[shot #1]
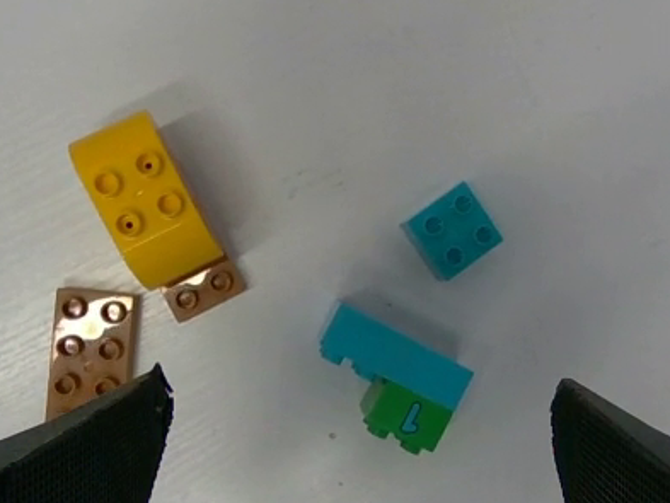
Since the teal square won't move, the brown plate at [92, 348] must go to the right in the image to meet it.
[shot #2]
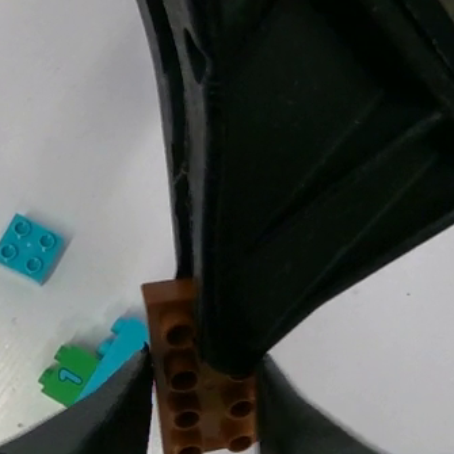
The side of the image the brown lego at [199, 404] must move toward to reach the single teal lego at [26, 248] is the left.
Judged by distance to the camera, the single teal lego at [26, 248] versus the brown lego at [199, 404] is farther.
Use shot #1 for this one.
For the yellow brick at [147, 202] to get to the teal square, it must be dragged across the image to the right.
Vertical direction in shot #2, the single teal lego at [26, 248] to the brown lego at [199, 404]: down.
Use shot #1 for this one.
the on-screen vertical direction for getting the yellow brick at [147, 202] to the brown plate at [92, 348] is down
